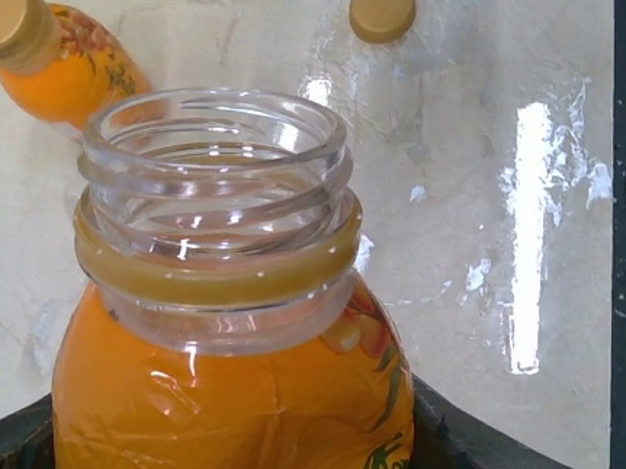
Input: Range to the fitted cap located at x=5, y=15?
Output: 26.5 cm
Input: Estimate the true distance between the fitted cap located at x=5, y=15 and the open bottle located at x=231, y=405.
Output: 26.7 cm
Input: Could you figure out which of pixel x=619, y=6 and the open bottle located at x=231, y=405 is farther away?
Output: Pixel x=619, y=6
